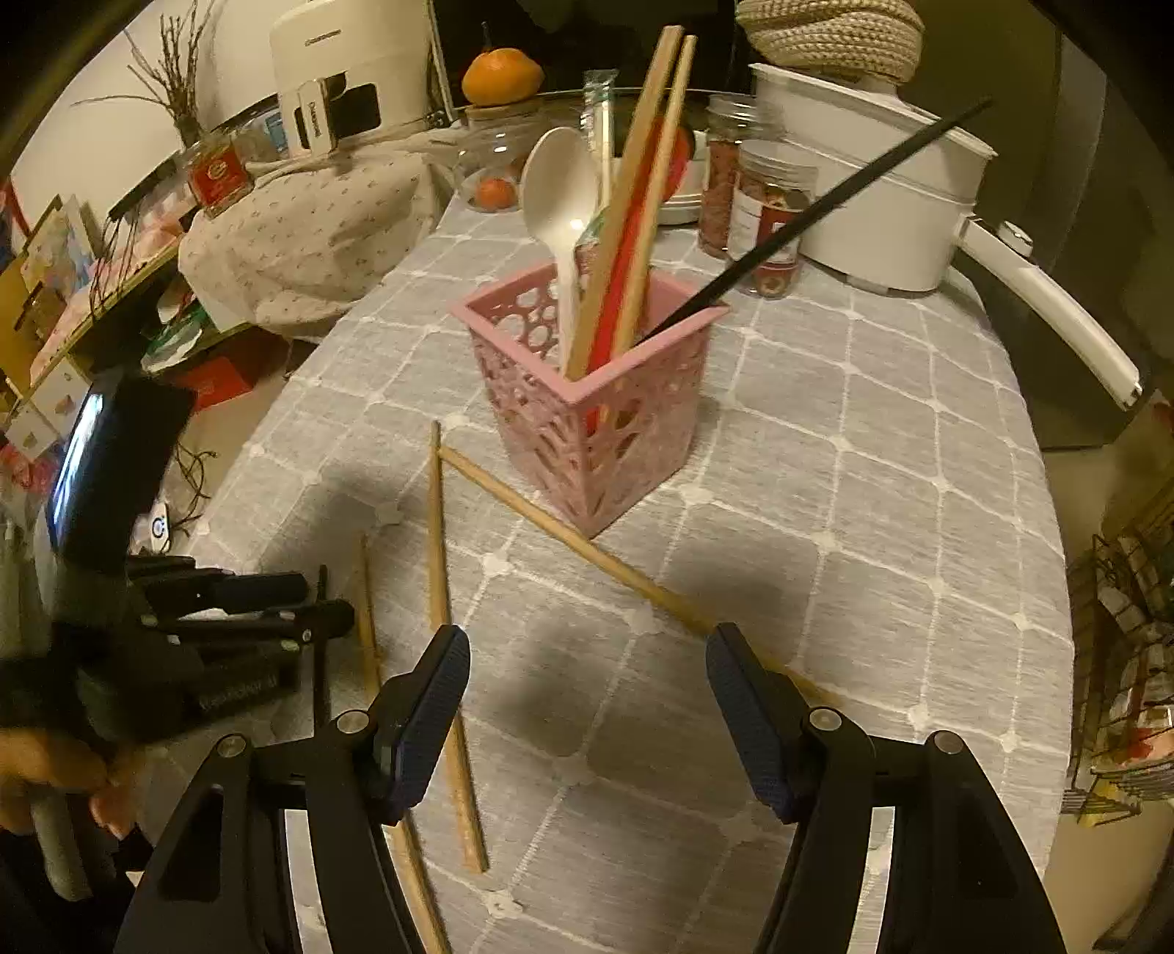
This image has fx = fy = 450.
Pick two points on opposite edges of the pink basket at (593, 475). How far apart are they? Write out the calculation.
True span ≈ 9.4 cm
Edge pixels: (485, 379), (693, 430)
Span in pixels = √((693 − 485)² + (430 − 379)²) = 214 px
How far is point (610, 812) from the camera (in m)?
0.149
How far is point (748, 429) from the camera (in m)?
0.237
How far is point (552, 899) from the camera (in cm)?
13.0
